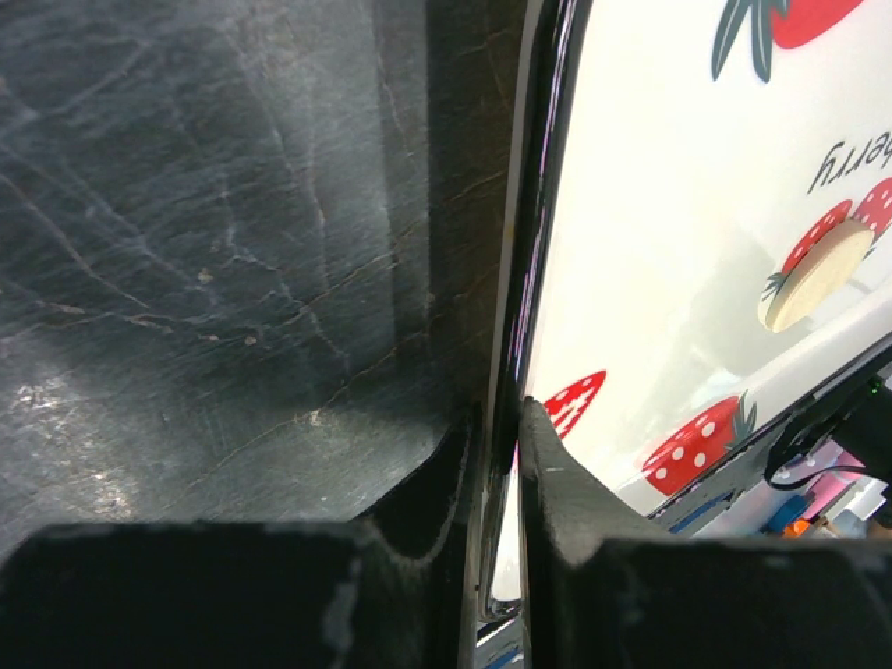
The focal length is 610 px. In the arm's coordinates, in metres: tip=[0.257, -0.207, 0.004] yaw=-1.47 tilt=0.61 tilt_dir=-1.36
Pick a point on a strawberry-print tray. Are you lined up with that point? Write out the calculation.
Strawberry-print tray: at (778, 117)
Going straight down, the gripper lands at: (492, 404)
Offset right in the picture ≈ 0.079 m
Offset up in the picture ≈ 0.054 m
Picture right, in the arm's axes = (cos(yaw), sin(yaw)) = (cos(-1.47), sin(-1.47)) = (0.101, -0.995)
Picture up, in the arm's axes = (-sin(yaw), cos(yaw)) = (0.995, 0.101)
Move = offset right × picture right + offset up × picture up = 0.079 × (0.101, -0.995) + 0.054 × (0.995, 0.101) = (0.062, -0.073) m
New position = tip + move = (0.257, -0.207) + (0.062, -0.073) = (0.319, -0.280) m
Distance to move = √(0.062² + (-0.073)²) = 0.096 m
Lined up (within 0.02 m)? 0.096 ≥ 0.02, so no
